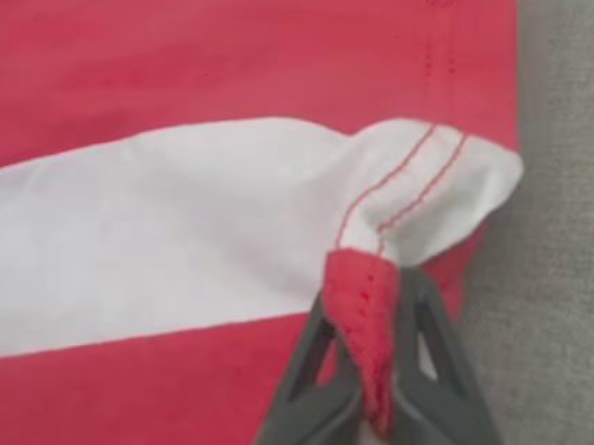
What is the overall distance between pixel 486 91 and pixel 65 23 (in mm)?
97

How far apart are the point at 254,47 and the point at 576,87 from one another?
0.072m

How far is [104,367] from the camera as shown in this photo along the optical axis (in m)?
0.113

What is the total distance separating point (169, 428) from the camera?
11.1 cm

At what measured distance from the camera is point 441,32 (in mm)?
125

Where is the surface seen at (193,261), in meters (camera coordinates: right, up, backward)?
(-0.016, -0.006, -0.113)

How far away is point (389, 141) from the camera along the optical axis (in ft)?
0.345

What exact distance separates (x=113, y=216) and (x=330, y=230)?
4.0cm

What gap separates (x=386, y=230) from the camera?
0.100m

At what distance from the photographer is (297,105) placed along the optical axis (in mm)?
120

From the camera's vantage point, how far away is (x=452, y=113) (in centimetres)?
11.5

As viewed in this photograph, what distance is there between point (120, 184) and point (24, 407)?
1.52 inches

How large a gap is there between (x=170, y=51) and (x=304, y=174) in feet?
0.165

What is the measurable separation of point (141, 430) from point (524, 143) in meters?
0.093

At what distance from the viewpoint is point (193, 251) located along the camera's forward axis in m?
0.114

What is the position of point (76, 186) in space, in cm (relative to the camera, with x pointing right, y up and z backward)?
(-3.8, 0.7, -12.5)

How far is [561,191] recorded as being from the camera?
13.2 cm

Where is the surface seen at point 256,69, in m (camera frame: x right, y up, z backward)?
(-0.008, 0.029, -0.132)
